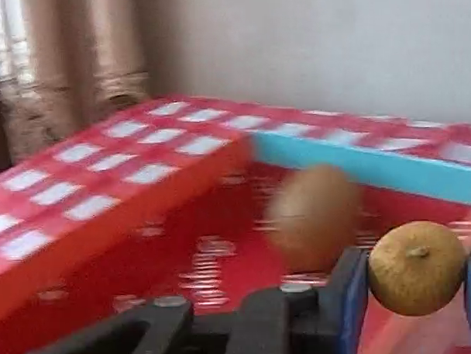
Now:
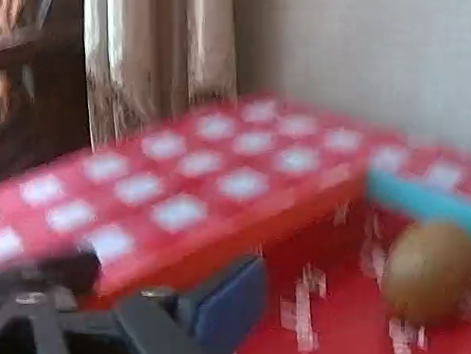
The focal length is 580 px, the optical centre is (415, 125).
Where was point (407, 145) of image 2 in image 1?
[310, 117]
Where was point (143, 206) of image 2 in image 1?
[58, 207]
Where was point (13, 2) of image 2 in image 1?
out of view
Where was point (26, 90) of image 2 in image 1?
out of view
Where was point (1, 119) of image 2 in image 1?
out of view
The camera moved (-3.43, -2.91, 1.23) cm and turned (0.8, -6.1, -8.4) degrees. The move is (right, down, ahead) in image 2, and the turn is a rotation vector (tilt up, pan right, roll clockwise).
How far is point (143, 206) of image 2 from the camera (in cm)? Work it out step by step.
Match in image 1: (58, 207)
Lens distortion: too large to triangulate
Depth ≈ 38.5 cm
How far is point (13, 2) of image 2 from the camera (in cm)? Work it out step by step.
Match in image 1: out of view, so can't triangulate
Depth ≈ 68.5 cm
